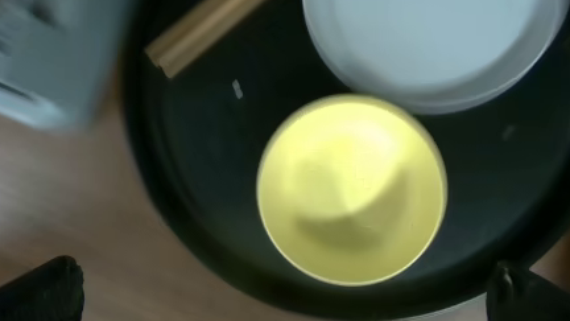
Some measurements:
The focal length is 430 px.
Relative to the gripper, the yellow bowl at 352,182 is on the right.
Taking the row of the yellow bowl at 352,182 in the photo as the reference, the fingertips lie below it.
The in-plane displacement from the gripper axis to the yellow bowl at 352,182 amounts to 5 centimetres right and 9 centimetres down.
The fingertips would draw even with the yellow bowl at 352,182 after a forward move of 19 centimetres.
